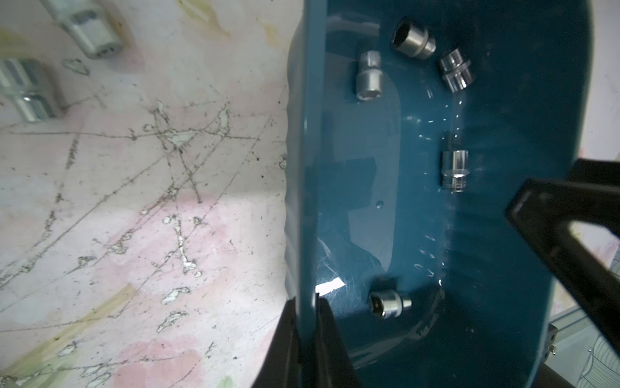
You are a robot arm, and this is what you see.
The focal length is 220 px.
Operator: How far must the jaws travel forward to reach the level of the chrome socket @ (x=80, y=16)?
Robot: 0.046 metres
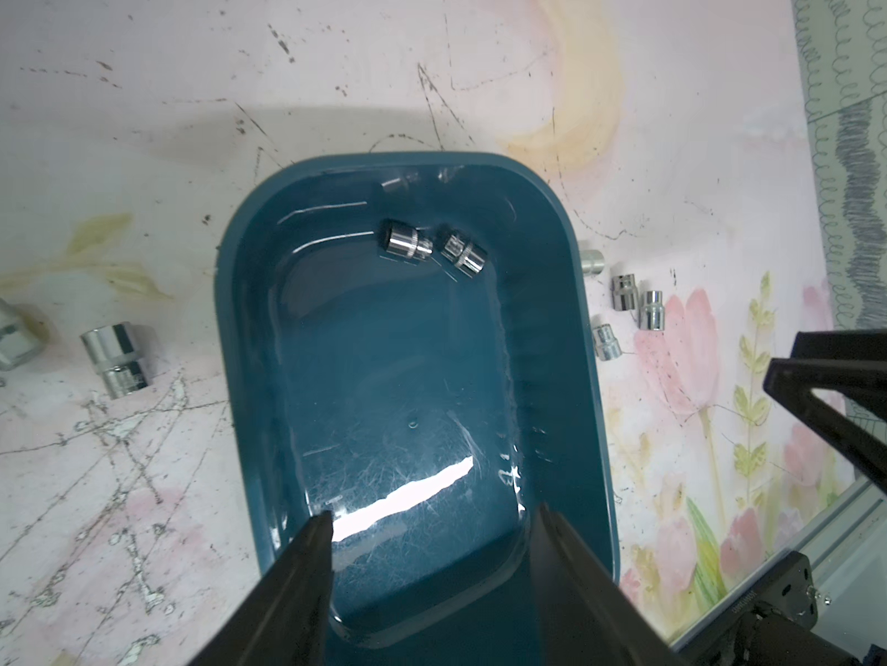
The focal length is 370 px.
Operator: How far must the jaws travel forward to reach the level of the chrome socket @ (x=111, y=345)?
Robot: 0.077 metres
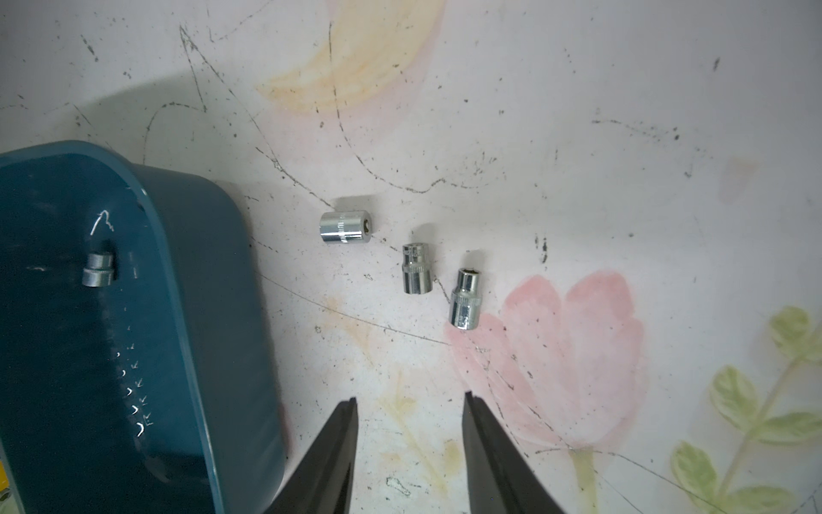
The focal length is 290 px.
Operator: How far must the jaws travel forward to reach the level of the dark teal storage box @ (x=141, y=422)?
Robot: 0.091 metres
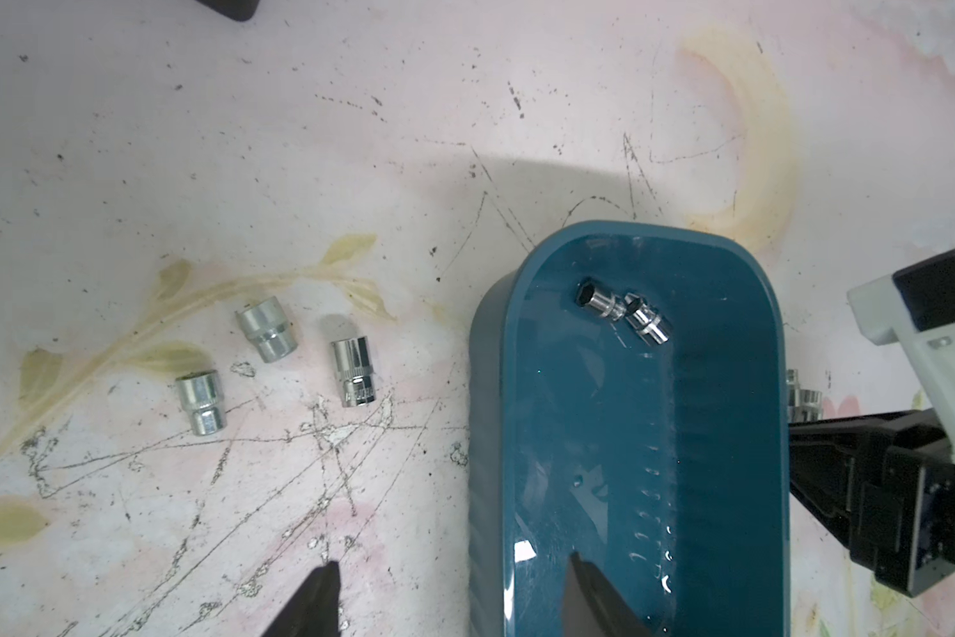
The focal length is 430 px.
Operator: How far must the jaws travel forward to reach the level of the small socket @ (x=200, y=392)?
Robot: 0.085 metres
